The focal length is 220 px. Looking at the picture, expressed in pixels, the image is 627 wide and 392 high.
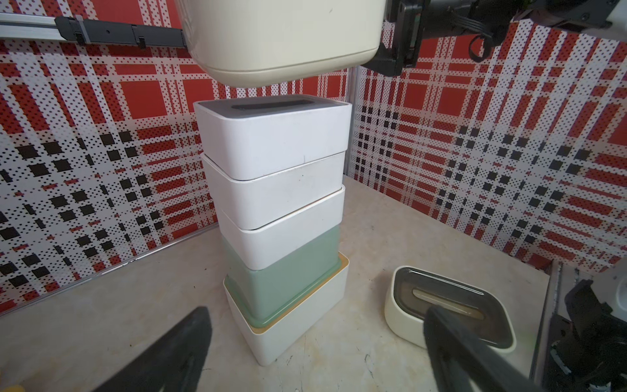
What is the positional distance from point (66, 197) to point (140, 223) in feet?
0.487

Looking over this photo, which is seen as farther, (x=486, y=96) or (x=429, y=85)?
(x=429, y=85)

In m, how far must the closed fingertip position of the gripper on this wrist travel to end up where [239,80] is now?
0.168

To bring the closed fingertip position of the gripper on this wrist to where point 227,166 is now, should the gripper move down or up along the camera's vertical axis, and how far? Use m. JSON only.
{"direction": "up", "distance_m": 0.077}

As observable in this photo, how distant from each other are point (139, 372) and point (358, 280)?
0.502m

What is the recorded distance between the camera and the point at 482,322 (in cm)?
37.3

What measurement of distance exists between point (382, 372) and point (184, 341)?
1.326ft

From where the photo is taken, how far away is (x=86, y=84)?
41.0cm

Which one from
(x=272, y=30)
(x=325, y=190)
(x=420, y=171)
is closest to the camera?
(x=272, y=30)

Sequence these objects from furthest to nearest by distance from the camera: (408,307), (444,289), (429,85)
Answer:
(429,85) > (444,289) > (408,307)

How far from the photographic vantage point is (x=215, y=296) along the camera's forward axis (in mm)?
475

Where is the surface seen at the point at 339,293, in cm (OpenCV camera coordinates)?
(4.6, 19.0, 45.3)

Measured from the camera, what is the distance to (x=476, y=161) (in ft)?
2.118

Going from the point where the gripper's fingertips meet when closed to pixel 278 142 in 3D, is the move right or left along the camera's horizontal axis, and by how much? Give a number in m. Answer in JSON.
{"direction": "left", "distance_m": 0.040}

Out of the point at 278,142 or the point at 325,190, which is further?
the point at 325,190

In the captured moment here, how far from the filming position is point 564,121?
1.632 feet

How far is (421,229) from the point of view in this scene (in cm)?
68.1

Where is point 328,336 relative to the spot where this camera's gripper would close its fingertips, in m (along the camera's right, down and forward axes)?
(0.023, 0.200, 0.318)

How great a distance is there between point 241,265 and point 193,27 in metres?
0.253

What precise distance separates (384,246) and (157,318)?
54.2cm

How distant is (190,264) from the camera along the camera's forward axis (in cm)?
54.5

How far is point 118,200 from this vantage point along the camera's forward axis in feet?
1.709

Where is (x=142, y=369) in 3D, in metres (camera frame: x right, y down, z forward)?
(-0.049, 0.046, 0.062)

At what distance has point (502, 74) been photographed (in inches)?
21.60

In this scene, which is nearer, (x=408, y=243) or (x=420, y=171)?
(x=408, y=243)

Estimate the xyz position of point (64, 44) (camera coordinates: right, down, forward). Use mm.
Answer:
(-428, -237, 372)

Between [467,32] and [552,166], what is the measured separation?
502mm
